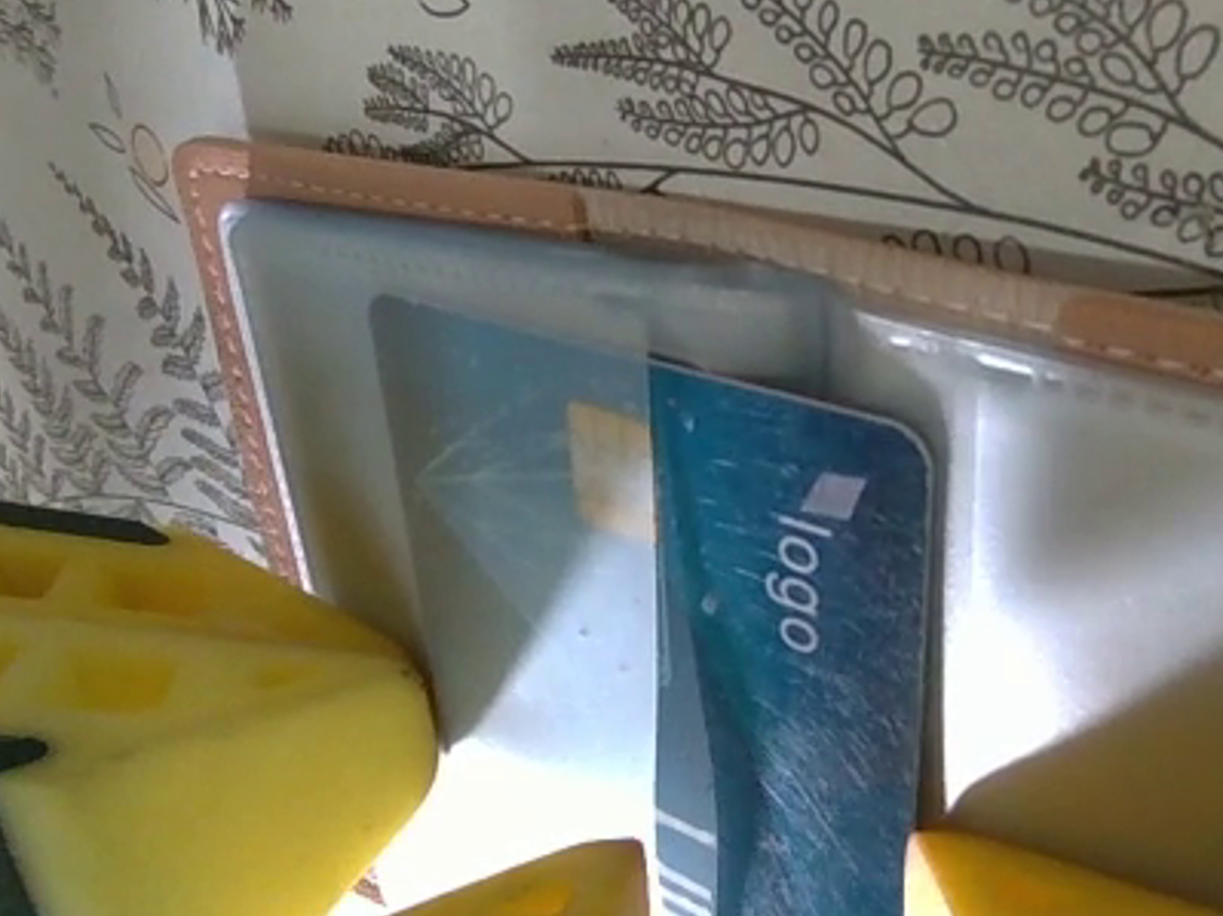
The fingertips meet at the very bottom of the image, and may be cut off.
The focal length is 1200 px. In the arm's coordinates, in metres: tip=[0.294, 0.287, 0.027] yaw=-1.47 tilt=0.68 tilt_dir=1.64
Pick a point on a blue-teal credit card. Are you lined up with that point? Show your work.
Blue-teal credit card: pixel (807, 623)
Where the gripper would land if it went straight down: (836, 839)
Error right in the picture ≈ -0.003 m
Error up in the picture ≈ 0.019 m
Picture right, in the arm's axes = (cos(yaw), sin(yaw)) = (cos(-1.47), sin(-1.47)) = (0.101, -0.995)
Picture up, in the arm's axes = (-sin(yaw), cos(yaw)) = (0.995, 0.101)
Move = error right × picture right + error up × picture up = -0.003 × (0.101, -0.995) + 0.019 × (0.995, 0.101) = (0.019, 0.005) m
Goal = tip + move = (0.294, 0.287) + (0.019, 0.005) = (0.313, 0.292) m
Length of the move = √(0.019² + 0.005²) = 0.01965 m
Lined up (within 0.02 m)? 0.01965 < 0.02, so yes
